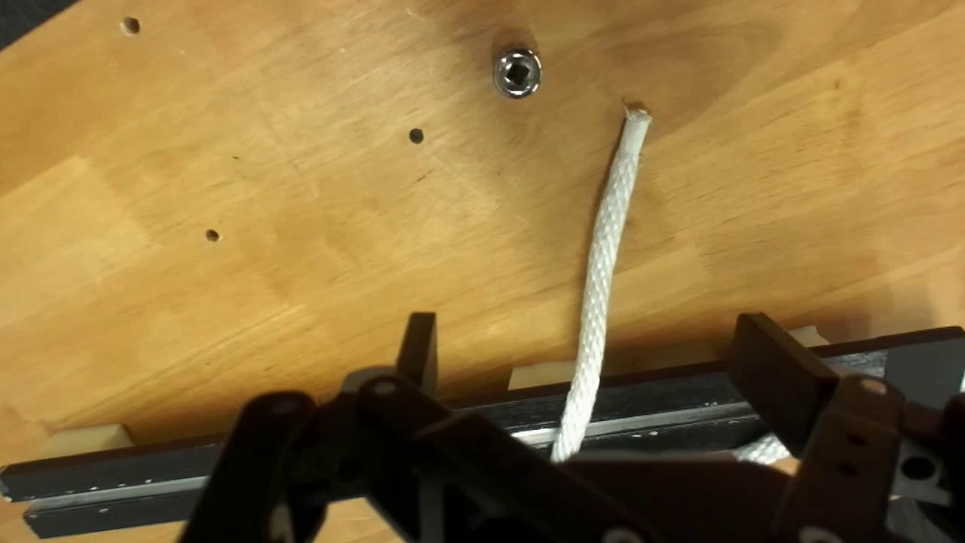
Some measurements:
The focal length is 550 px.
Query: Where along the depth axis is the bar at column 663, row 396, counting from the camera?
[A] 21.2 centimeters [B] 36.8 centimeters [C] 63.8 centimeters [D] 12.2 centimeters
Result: B
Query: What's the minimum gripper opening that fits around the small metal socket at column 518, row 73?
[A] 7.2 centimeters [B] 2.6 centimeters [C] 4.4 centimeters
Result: B
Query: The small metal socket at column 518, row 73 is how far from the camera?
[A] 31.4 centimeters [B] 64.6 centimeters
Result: A
